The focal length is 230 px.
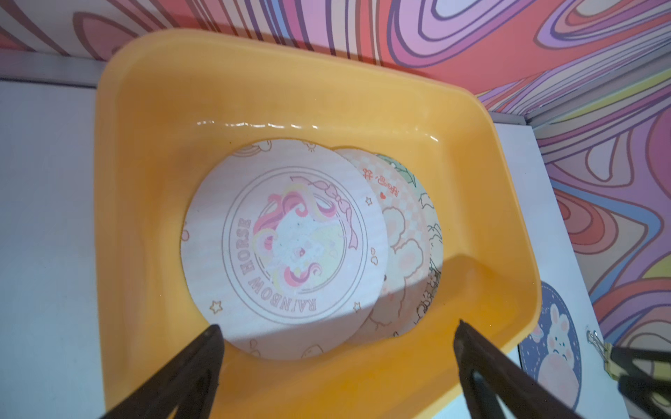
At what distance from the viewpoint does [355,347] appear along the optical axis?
0.690 feet

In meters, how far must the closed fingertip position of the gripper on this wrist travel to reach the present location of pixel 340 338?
0.120

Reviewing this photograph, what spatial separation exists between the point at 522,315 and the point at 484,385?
22.1cm

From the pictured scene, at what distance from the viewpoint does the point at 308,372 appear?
0.618 feet

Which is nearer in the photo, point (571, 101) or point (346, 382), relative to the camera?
point (346, 382)

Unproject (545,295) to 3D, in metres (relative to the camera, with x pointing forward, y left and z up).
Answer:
(0.382, -0.343, -0.136)

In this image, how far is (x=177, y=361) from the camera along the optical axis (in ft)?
0.242

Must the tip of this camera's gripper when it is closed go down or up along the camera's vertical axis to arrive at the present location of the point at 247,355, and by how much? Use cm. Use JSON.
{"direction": "down", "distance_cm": 5.2}

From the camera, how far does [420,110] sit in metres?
0.278

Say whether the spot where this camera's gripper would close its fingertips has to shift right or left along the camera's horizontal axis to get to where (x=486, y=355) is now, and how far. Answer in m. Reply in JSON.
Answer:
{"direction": "right", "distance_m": 0.049}

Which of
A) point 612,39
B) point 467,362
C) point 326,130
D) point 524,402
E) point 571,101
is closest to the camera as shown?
point 524,402

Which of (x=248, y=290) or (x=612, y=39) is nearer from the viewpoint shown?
(x=248, y=290)

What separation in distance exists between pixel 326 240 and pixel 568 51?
1.449 ft

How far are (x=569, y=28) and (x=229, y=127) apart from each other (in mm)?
423

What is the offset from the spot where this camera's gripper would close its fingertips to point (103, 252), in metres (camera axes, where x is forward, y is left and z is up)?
(0.005, 0.099, 0.032)

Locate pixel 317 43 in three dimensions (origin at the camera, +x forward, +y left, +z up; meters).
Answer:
(0.227, 0.017, 0.147)

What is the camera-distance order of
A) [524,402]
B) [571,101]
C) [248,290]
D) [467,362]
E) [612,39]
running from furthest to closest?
[571,101], [612,39], [248,290], [467,362], [524,402]

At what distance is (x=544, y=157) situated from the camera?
0.537 m

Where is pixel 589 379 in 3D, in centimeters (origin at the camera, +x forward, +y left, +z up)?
(39.0, -42.4, -27.0)

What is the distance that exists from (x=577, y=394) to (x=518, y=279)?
0.922 feet

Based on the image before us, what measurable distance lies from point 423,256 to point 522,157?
348 millimetres

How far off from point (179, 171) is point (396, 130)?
23.3 centimetres

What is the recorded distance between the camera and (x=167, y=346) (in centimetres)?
14.8

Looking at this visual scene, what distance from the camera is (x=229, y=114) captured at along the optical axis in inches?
7.65

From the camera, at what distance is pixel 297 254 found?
0.649ft

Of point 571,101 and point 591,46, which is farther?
point 571,101

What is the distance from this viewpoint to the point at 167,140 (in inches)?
6.71
